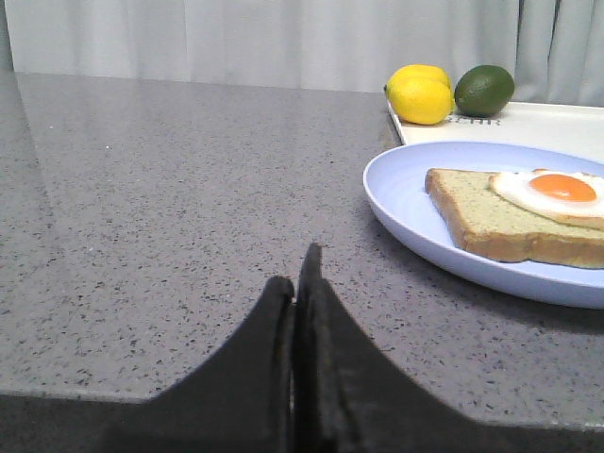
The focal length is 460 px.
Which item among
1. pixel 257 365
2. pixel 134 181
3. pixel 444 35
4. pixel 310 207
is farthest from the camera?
pixel 444 35

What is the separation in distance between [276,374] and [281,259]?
21.0 cm

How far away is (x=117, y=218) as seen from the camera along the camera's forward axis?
32.5cm

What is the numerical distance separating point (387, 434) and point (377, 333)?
0.571 ft

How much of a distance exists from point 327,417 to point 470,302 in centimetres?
20.9

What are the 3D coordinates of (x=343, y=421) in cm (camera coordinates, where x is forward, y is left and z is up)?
(6.3, -0.5, -2.9)

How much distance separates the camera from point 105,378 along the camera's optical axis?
195 millimetres

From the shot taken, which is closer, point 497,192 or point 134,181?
point 497,192

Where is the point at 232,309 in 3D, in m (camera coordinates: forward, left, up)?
(0.240, 0.036, -0.054)

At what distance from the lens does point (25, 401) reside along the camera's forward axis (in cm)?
18.7

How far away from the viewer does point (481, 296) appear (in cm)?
25.9

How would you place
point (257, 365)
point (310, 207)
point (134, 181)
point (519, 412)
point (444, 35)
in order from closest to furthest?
1. point (257, 365)
2. point (519, 412)
3. point (310, 207)
4. point (134, 181)
5. point (444, 35)

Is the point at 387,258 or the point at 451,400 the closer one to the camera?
the point at 451,400

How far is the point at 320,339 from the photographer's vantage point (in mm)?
87

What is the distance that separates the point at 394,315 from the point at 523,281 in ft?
0.212

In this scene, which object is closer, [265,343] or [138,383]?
[265,343]

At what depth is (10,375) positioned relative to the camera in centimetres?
19.5

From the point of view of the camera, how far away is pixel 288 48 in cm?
73.6

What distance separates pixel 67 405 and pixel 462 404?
160 mm

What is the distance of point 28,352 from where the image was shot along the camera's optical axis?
0.207 meters

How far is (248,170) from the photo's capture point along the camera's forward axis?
1.372 ft

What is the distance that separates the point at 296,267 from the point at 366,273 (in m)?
0.042

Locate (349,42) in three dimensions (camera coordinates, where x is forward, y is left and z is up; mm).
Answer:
(730, -74, 256)
